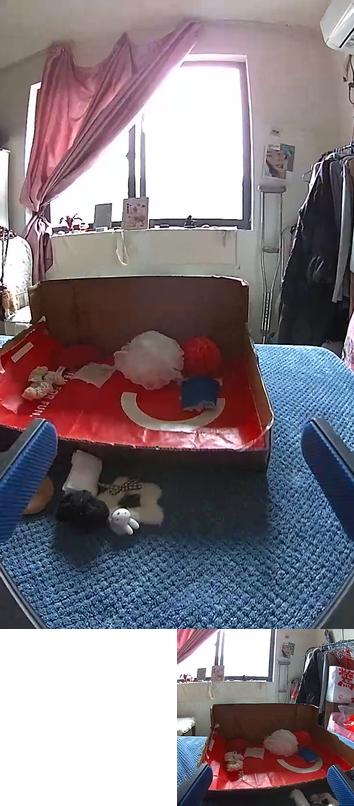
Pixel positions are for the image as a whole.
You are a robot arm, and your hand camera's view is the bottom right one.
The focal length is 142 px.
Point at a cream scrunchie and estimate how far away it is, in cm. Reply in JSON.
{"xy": [234, 761], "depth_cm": 33.3}
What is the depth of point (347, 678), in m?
1.035
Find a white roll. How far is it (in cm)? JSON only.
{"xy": [300, 800], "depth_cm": 22.9}
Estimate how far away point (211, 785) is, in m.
0.246
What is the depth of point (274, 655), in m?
1.863
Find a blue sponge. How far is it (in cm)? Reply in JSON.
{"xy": [308, 755], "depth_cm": 40.2}
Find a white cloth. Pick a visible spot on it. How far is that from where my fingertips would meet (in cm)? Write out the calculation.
Where the fingertips would meet: at (268, 763), depth ≈ 13.1 cm
White cloth: at (254, 752), depth ≈ 41.1 cm
Ahead = object depth - fingertip depth = 41.1 - 13.1 = 28.0 cm
Right of the fingertips ≈ -4.2 cm
Down from the fingertips ≈ 4.2 cm
Straight-line distance = sqrt(ahead^2 + right^2 + down^2) = sqrt(28.0^2 + (-4.2)^2 + 4.2^2) = 28.6 cm
